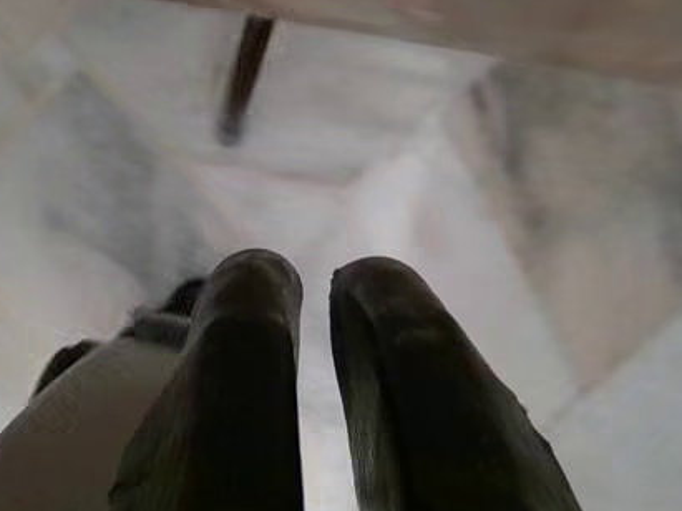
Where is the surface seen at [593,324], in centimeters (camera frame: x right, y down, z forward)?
(24.9, 6.8, 68.5)

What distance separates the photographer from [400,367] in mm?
70

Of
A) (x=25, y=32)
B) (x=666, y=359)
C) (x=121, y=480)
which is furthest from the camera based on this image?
(x=666, y=359)

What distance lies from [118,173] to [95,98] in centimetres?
7.2

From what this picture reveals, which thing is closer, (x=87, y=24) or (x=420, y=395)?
(x=420, y=395)

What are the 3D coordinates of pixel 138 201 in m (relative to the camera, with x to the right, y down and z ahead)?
(-0.190, -0.050, 0.616)

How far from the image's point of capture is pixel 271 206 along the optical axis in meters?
0.63

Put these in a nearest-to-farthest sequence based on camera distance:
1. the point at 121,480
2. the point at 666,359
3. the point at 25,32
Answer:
the point at 121,480 < the point at 25,32 < the point at 666,359

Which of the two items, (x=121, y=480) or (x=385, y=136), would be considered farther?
(x=385, y=136)

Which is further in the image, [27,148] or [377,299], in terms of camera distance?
[27,148]

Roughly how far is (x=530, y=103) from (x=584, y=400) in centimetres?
30.0

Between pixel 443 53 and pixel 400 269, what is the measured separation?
586 mm

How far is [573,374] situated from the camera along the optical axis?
2.258 ft

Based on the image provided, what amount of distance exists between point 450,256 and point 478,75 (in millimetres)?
174

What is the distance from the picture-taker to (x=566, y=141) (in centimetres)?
66.1

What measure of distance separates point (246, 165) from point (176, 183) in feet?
0.22

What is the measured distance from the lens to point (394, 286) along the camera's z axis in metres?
0.09

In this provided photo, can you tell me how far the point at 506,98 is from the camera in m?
0.65

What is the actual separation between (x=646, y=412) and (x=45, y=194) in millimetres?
629

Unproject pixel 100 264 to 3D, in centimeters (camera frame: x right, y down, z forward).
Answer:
(-22.7, 0.9, 61.8)

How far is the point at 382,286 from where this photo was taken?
86 millimetres

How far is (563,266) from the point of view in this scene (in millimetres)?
675

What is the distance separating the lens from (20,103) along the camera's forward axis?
0.59 meters
